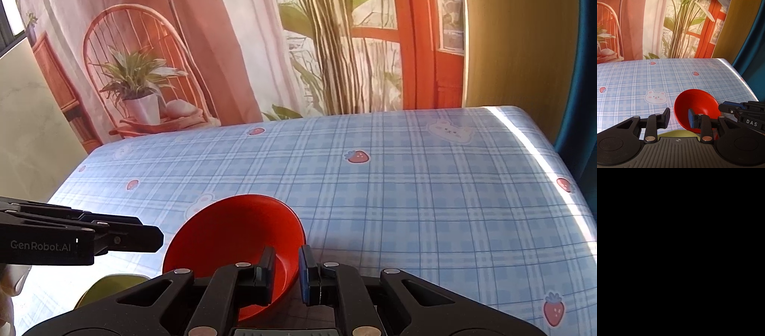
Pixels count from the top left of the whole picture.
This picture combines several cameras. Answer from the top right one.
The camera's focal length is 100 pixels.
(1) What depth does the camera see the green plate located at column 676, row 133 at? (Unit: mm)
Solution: I'd estimate 164mm.
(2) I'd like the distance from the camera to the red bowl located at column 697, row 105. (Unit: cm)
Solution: Estimated at 24.8cm.
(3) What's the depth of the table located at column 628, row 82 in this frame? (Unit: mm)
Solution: Depth: 279mm.
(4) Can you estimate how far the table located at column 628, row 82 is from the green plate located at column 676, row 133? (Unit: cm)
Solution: About 21.8cm.
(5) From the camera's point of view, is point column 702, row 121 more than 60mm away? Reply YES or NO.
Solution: YES
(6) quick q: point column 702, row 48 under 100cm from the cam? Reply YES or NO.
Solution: YES
